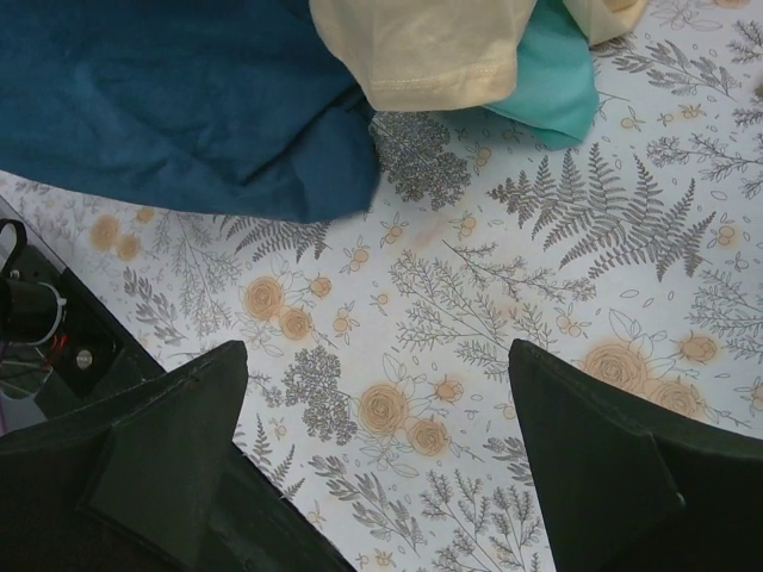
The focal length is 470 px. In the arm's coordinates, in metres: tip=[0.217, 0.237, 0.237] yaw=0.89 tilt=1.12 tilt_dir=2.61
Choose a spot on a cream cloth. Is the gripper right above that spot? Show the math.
Cream cloth: at (417, 54)
Spot straight below the gripper: (471, 378)
Gap right in the image ≈ 0.007 m, after correcting for the viewing angle (in raw pixels, the point is left of the landing spot)
Gap up in the image ≈ 0.136 m
Image right, in the arm's axes = (cos(yaw), sin(yaw)) = (cos(0.89), sin(0.89)) = (0.629, 0.777)
Image up, in the arm's axes = (-sin(yaw), cos(yaw)) = (-0.777, 0.629)
Move = gap right × image right + gap up × image up = 0.007 × (0.629, 0.777) + 0.136 × (-0.777, 0.629) = (-0.101, 0.091) m
Goal = tip + move = (0.217, 0.237) + (-0.101, 0.091) = (0.116, 0.328) m
Distance to move = √((-0.101)² + 0.091²) = 0.136 m
Lined up (within 0.02 m)? 0.136 ≥ 0.02, so no
